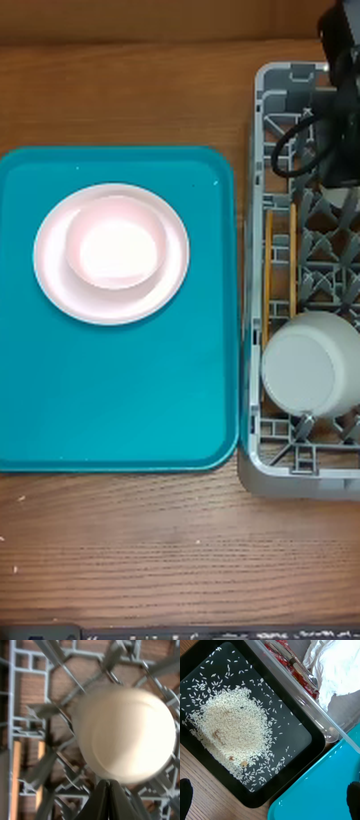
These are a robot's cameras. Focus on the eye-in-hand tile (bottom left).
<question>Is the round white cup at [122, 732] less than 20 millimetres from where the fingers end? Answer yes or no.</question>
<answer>No</answer>
